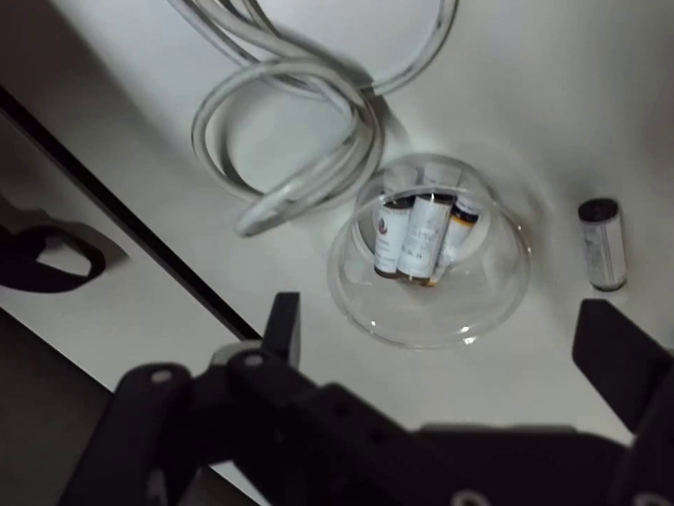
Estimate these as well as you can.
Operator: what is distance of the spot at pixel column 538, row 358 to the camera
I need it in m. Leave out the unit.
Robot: 0.424
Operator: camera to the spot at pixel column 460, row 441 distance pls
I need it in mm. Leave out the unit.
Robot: 93
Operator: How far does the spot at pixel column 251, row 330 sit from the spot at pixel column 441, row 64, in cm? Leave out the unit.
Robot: 26.5
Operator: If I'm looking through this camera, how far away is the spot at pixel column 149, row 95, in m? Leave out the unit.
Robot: 0.334
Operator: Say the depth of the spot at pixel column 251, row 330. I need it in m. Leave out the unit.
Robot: 0.446
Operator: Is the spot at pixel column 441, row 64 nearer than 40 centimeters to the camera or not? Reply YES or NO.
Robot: YES
